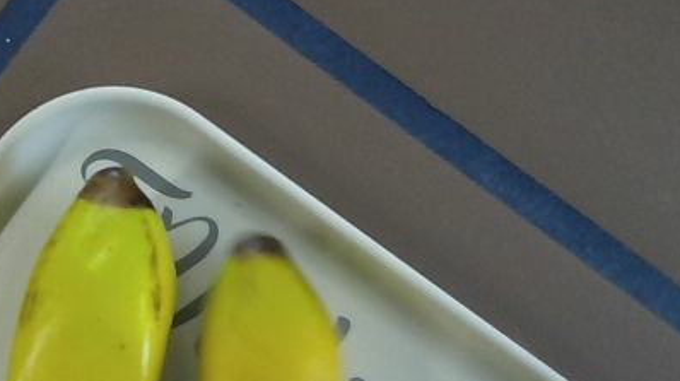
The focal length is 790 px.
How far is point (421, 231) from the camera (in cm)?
20.1
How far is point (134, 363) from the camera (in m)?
0.159
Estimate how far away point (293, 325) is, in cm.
15.8
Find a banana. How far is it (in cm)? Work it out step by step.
Position in the image: (89, 340)
Edge pixels: (14, 341), (160, 371)
Size in pixels = √((160 - 14)² + (371 - 341)²) = 149 px
Physical size ≈ 3.1 cm
Distance from the camera = focal length · physical size / size in pixels = 790 · 3.1 / 149 = 16.4 cm
